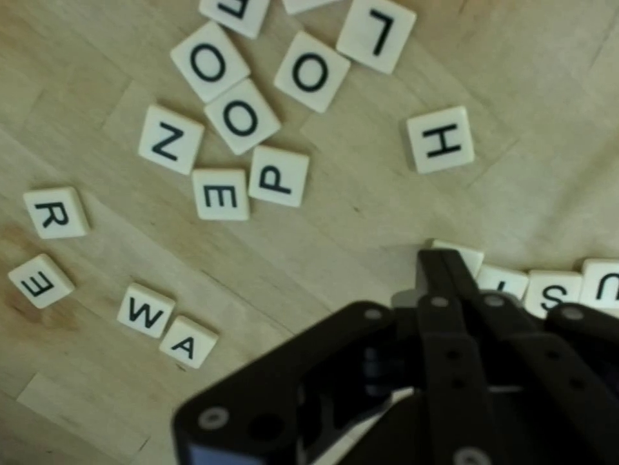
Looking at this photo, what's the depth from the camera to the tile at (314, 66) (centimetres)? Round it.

15 cm

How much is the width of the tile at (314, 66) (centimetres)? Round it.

2 cm

